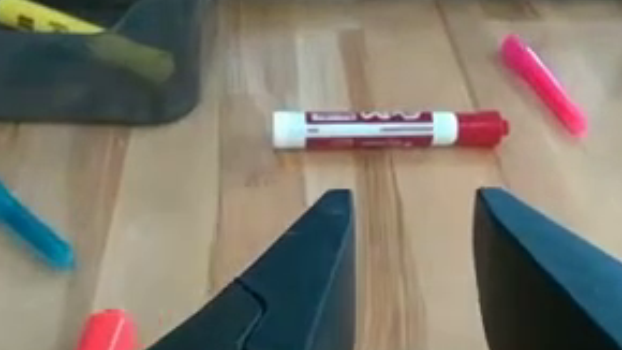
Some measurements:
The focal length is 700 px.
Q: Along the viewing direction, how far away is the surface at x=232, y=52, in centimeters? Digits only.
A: 42
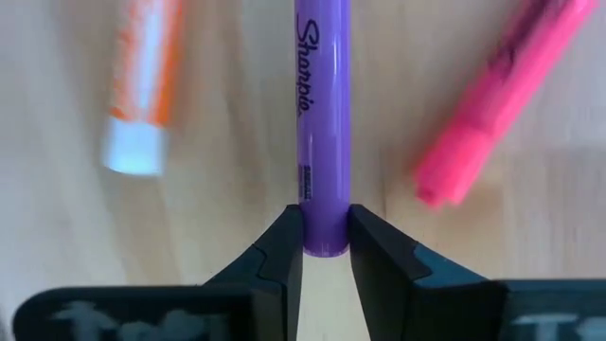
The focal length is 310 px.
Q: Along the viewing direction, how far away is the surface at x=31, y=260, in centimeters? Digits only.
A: 14
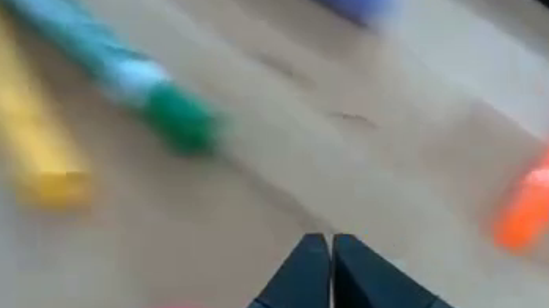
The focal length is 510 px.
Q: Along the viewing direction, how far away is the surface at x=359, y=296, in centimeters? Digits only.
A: 8
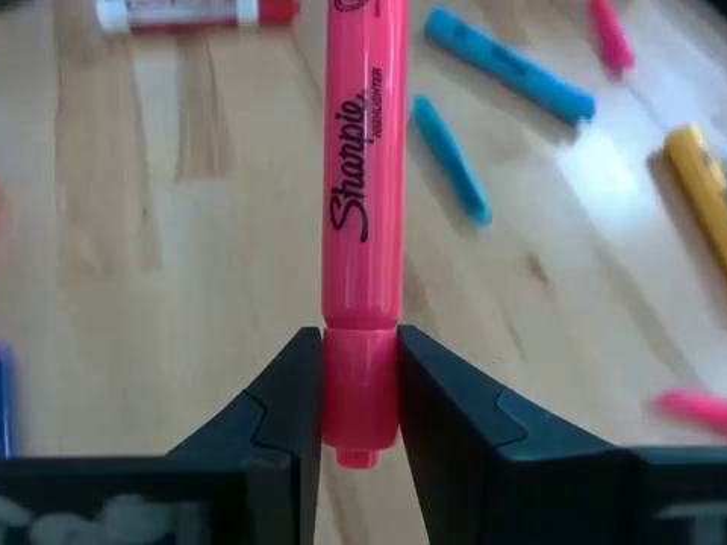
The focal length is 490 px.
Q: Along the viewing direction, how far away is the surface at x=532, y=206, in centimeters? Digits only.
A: 27
